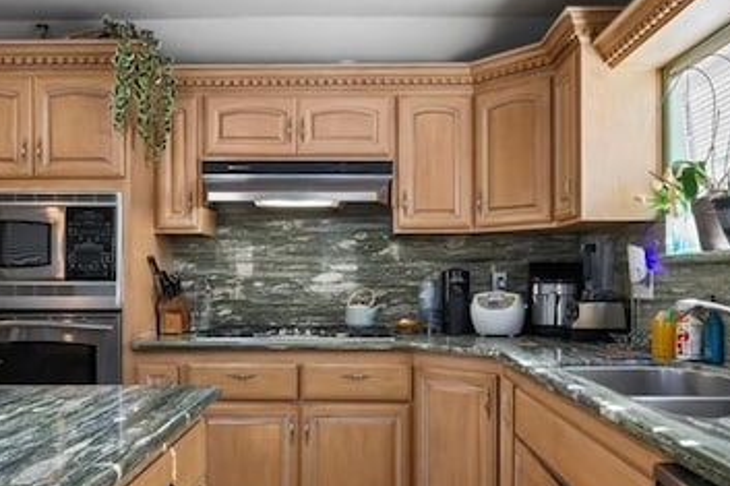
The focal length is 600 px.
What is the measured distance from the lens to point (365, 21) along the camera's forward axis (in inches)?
131

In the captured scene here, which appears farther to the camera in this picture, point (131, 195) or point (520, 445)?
point (131, 195)

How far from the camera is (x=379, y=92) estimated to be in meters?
3.07

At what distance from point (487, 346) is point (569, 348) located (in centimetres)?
33

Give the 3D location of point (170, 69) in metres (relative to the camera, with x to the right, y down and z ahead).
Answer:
(-0.94, -0.83, 2.97)

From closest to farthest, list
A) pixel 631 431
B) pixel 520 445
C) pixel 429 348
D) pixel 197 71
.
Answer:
pixel 631 431, pixel 520 445, pixel 429 348, pixel 197 71

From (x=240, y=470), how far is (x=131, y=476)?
5.47 feet

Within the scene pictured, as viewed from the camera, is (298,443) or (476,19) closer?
(298,443)

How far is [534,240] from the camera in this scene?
3.24m

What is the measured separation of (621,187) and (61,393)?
216 cm

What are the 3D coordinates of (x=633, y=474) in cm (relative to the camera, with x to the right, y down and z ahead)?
(52, 45, 114)

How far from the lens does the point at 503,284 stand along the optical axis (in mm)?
3149

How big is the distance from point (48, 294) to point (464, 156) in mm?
2089

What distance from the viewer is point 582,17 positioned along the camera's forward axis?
8.12ft

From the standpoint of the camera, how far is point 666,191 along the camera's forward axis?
2181 millimetres

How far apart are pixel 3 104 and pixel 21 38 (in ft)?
2.15

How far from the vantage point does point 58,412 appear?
1.28 meters

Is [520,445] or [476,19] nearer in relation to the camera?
[520,445]

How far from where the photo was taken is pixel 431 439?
8.49 ft

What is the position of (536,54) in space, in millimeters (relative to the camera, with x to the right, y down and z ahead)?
(790, -854, 2823)

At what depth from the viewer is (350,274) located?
3.34 metres

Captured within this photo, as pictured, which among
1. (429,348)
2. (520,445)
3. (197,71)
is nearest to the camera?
(520,445)

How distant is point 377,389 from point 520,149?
1317 mm
